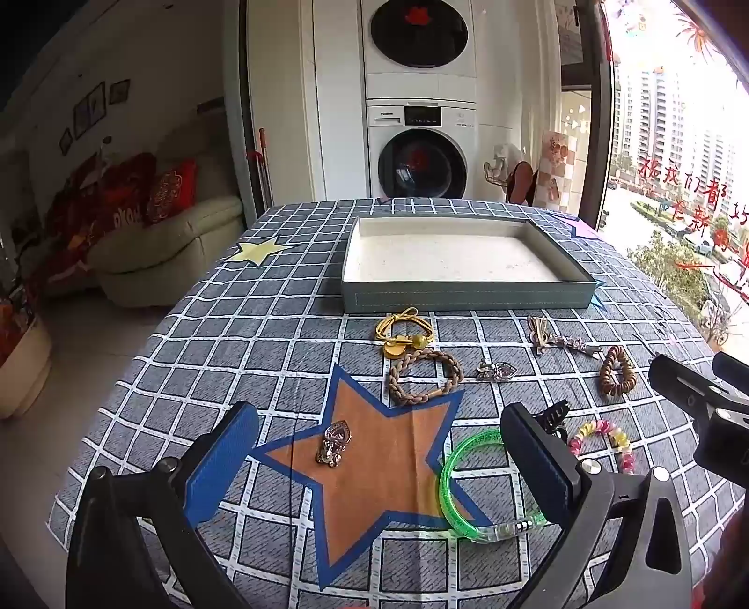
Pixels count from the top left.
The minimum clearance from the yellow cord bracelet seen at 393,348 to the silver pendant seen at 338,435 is 0.072m.
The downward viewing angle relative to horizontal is 35 deg.
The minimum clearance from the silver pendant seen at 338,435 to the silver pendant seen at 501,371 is 0.108m.
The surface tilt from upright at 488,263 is 89 deg.
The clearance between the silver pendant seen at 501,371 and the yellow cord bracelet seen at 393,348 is 0.047m.
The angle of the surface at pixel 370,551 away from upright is 90 deg.
